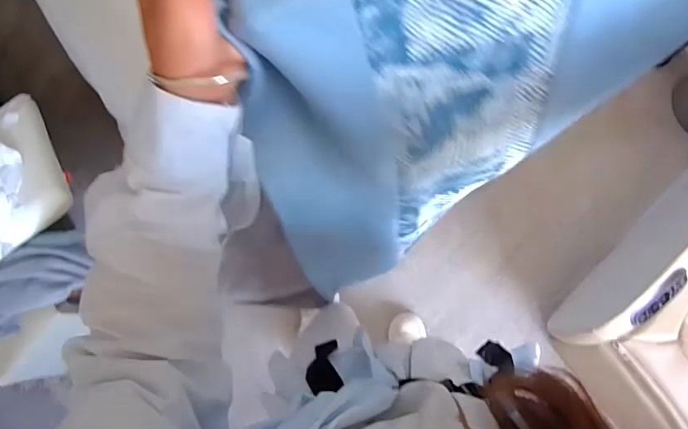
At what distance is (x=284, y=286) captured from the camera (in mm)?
1020

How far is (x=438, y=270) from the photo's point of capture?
4.654 feet

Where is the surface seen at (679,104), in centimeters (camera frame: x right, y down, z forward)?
(107.7, -37.0, 135.1)

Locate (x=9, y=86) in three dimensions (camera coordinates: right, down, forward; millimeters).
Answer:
(-1365, -520, 1673)

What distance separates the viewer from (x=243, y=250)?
1005mm

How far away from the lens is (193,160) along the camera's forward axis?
28.1cm

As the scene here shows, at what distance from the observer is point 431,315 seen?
1.40 meters

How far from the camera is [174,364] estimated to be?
0.31 metres

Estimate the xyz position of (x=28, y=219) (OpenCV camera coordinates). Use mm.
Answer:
(-774, 5, 1061)

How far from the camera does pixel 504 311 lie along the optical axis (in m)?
1.36

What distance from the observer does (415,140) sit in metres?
0.39

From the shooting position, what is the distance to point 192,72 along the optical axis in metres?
0.26
